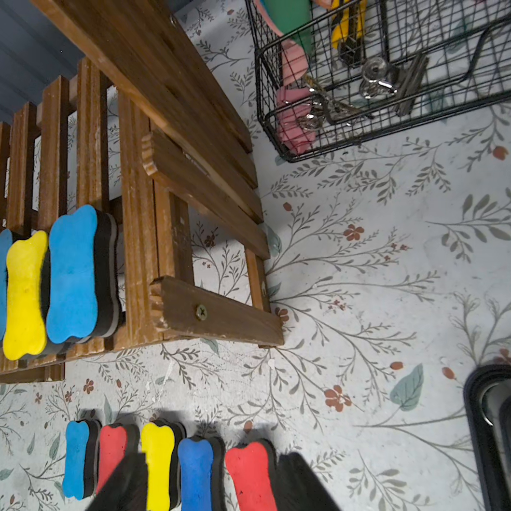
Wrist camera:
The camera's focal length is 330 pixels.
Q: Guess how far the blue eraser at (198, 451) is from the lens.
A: ~28.5 centimetres
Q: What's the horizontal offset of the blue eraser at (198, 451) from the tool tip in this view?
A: 1.5 centimetres to the left
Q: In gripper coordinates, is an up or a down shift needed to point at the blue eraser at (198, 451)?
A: down
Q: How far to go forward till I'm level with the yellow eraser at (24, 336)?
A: ~9.5 centimetres
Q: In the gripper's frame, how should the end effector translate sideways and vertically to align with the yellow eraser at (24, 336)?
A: 11.3 centimetres to the left; 2.4 centimetres down
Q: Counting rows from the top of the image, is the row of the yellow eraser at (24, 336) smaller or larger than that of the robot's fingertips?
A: smaller
